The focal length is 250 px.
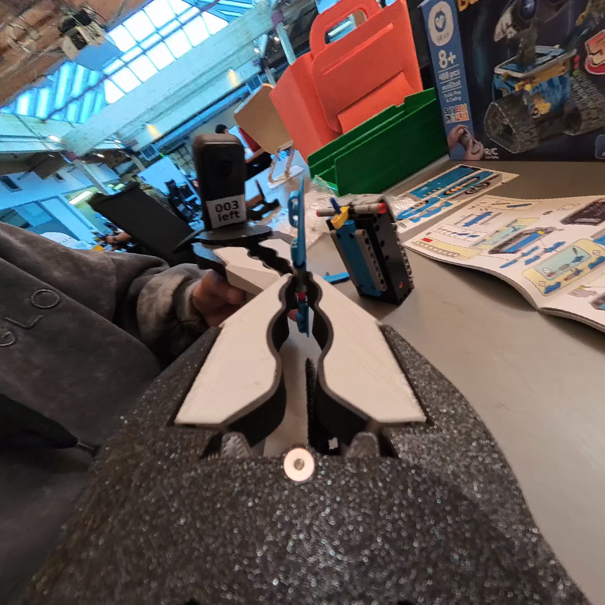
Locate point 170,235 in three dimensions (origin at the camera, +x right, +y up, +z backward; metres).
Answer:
(-0.657, 0.335, -1.265)

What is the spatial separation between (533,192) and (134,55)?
698.8 centimetres

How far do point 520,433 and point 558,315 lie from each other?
3.78 inches

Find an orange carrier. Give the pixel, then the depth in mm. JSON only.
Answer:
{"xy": [353, 75], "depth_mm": 578}

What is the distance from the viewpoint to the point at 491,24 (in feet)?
0.976

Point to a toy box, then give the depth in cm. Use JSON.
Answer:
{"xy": [523, 78], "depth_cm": 30.3}

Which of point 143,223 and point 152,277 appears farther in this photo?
point 143,223

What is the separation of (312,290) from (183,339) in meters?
0.290

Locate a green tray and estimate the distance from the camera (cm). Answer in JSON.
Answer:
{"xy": [383, 157], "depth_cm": 47.9}

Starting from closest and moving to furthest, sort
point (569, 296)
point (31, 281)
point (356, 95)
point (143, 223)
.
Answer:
point (569, 296), point (31, 281), point (356, 95), point (143, 223)

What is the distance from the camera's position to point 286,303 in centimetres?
12.3

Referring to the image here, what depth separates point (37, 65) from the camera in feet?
11.017

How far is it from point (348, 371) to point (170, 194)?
483.0 centimetres

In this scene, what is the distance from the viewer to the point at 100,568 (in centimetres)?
3.9

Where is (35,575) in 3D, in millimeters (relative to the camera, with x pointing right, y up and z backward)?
(-170, -174, -162)

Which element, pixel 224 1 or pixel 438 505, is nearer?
pixel 438 505

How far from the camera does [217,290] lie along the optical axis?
0.820 feet

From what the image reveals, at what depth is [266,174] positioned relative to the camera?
157.7cm

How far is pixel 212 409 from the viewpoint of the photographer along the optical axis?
6.6 cm

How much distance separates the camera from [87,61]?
3330 millimetres
